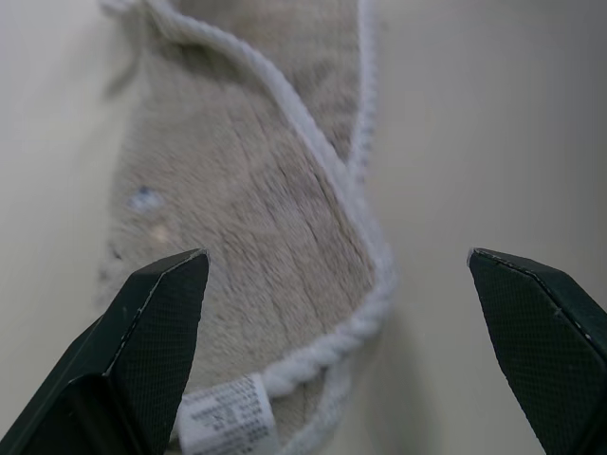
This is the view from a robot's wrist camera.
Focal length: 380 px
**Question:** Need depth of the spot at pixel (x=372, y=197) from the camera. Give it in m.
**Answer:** Approx. 0.154 m.

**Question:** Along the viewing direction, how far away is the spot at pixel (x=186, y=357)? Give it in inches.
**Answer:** Approx. 3.3 in.

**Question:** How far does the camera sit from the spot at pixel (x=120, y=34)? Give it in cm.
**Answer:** Approx. 27.1 cm.

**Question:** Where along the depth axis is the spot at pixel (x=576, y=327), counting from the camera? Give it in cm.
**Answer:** Approx. 6.1 cm.

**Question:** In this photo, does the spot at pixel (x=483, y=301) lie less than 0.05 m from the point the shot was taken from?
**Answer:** Nope.

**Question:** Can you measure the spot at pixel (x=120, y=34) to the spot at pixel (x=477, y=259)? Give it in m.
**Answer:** Approx. 0.292 m.

